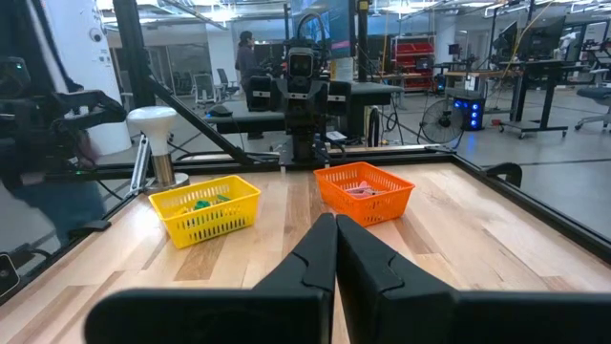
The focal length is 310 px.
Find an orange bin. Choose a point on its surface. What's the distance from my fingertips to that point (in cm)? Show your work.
Where the fingertips would meet: pixel (335, 226), depth ~ 10.9 cm
Orange bin: pixel (372, 209), depth ~ 47.8 cm
Forward = object depth - fingertip depth = 47.8 - 10.9 = 36.9 cm
Right of the fingertips ~ 9.3 cm
Down from the fingertips ~ 3.8 cm
Distance = sqrt(forward**2 + right**2 + down**2) = sqrt(36.9**2 + 9.3**2 + 3.8**2) = 38.2 cm
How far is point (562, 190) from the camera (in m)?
2.588
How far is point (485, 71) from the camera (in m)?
4.452
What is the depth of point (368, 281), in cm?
6.5
